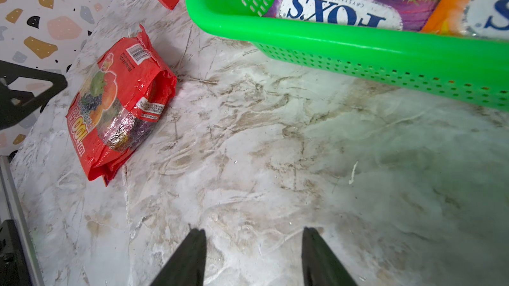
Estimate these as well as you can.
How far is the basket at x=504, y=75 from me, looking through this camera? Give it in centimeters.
7.9 cm

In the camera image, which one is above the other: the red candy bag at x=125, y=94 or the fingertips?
the red candy bag at x=125, y=94

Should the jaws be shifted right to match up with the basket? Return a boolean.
true

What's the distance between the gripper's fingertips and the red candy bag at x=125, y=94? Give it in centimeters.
24.9 cm

